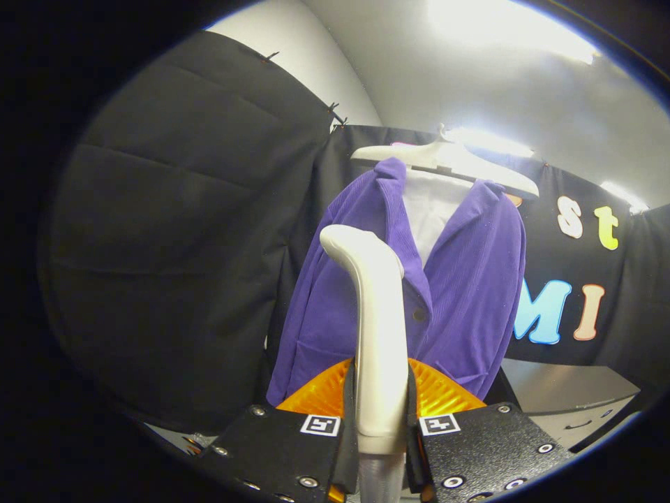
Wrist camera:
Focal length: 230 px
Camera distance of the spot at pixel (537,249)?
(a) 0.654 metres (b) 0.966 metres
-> a
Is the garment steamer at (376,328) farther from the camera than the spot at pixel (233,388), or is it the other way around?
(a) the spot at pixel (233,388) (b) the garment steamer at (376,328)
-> a
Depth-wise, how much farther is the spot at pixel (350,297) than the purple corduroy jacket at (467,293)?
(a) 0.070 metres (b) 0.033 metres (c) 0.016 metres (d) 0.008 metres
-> a
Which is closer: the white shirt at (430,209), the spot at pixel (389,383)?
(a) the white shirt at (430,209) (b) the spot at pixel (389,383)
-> b
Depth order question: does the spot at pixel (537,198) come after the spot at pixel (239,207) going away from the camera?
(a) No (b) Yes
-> a
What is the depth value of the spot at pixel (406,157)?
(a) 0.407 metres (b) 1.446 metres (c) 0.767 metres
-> a
